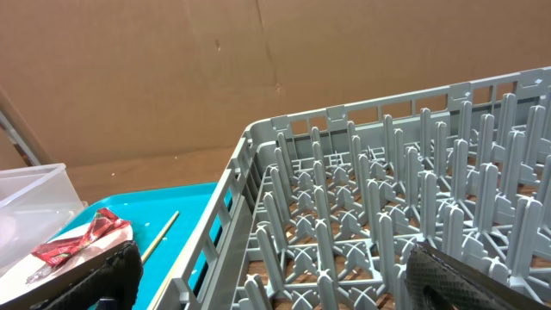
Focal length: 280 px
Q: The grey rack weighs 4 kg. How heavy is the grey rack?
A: 4 kg
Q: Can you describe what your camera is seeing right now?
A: A grey plastic rack with rows of upright prongs fills the right side of the view, with a brown cardboard-like wall behind it. To the left is a blue surface with a thin wooden stick, something in a red patterned wrapper on a white item, and a translucent white container. The dark tips of my gripper show at the bottom corners.
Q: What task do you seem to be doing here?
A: Possibly loading or unloading a dish rack.
Q: Depth estimate for the point at column 465, row 31, please.
A: around 48.3 centimetres
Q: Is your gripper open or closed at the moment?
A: My gripper is open.
